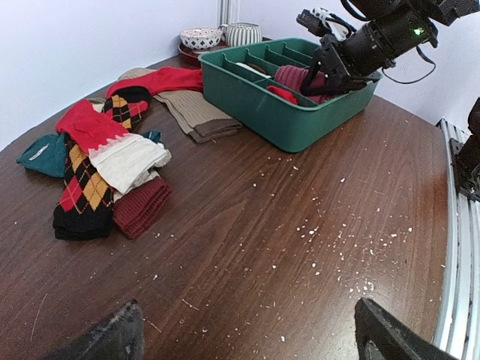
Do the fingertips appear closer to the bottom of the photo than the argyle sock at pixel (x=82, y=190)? yes
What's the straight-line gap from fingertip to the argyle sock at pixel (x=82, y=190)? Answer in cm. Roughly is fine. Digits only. 26
